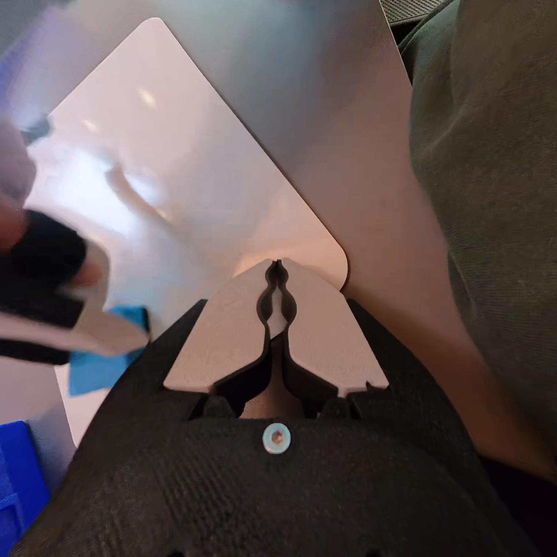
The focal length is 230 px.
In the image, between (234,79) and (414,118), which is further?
(234,79)

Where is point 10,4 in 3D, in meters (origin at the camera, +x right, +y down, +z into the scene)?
(-0.367, -0.376, 0.320)

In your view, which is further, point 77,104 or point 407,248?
point 77,104

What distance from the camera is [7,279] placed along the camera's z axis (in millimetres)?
87

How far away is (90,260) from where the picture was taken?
125 millimetres

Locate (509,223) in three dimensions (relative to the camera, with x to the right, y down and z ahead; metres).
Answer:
(0.084, -0.020, 0.085)

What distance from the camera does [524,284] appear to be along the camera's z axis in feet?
0.271

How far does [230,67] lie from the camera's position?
190 millimetres

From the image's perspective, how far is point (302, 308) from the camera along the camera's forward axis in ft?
0.300

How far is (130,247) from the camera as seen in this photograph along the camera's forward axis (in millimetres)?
187

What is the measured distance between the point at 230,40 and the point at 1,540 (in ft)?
1.206

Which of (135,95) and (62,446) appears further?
(135,95)

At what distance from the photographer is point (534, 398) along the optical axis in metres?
0.089

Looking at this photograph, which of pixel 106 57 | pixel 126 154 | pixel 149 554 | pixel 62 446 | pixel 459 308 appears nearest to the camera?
pixel 149 554

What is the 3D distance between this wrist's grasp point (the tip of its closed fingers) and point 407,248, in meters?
0.074

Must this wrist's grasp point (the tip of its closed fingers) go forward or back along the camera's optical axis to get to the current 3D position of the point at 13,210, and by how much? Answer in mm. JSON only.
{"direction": "back", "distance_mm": 52}

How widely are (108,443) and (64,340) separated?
3.33 inches

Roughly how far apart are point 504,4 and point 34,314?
21.0 centimetres

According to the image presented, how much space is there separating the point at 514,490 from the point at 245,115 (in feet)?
0.845

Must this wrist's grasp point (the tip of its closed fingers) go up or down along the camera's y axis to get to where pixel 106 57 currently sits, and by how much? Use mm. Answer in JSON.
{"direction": "up", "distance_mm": 217}

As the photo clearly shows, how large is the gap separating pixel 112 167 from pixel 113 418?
22.9 cm

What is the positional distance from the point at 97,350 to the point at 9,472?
0.122 metres

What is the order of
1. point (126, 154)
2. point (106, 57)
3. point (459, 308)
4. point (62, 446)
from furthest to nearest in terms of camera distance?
point (106, 57) → point (126, 154) → point (62, 446) → point (459, 308)

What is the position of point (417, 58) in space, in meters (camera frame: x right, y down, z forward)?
(0.087, -0.138, 0.147)

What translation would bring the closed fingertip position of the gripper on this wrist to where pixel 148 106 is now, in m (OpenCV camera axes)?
(-0.116, -0.145, 0.065)

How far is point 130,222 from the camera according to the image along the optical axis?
192mm

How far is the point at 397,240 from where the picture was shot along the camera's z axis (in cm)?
13.3
